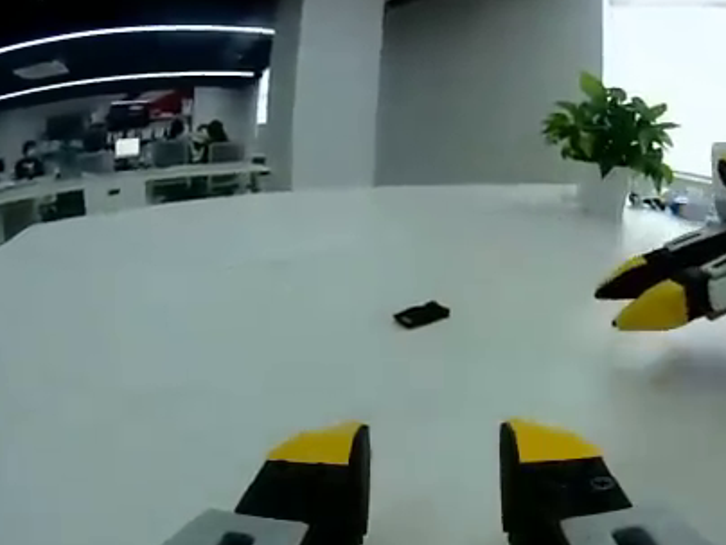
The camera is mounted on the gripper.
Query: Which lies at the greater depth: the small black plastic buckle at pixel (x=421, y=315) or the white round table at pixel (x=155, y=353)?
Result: The small black plastic buckle
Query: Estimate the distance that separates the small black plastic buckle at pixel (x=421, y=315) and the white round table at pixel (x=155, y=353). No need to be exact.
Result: 0.2 m
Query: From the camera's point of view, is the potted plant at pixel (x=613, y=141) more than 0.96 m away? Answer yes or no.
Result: No
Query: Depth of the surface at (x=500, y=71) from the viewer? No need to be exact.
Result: 2.5 m
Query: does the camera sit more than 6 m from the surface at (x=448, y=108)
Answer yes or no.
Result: No
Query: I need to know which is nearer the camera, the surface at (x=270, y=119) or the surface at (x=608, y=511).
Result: The surface at (x=608, y=511)
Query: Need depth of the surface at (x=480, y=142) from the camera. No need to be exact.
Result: 2.8 m
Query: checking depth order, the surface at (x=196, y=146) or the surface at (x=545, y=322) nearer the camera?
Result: The surface at (x=545, y=322)
